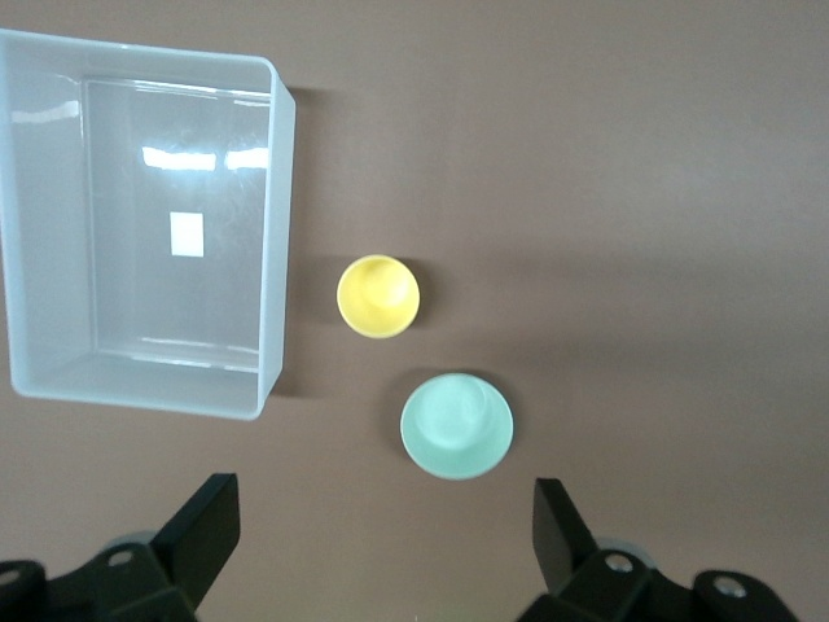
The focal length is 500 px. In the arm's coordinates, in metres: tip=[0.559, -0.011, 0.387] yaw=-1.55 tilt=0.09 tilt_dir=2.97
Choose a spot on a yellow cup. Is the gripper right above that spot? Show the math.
Yellow cup: pixel (378, 294)
Where the gripper would land: (414, 319)
Offset right in the picture ≈ -0.040 m
Offset up in the picture ≈ 0.018 m
Picture right, in the arm's axes = (cos(yaw), sin(yaw)) = (cos(-1.55), sin(-1.55)) = (0.021, -1.000)
Picture up, in the arm's axes = (-sin(yaw), cos(yaw)) = (1.000, 0.021)
Move = offset right × picture right + offset up × picture up = -0.040 × (0.021, -1.000) + 0.018 × (1.000, 0.021) = (0.017, 0.040) m
New position = tip + move = (0.559, -0.011) + (0.017, 0.040) = (0.576, 0.029) m
Length of the move = √(0.017² + 0.040²) = 0.043 m
Lined up (within 0.02 m)? 0.043 ≥ 0.02, so no
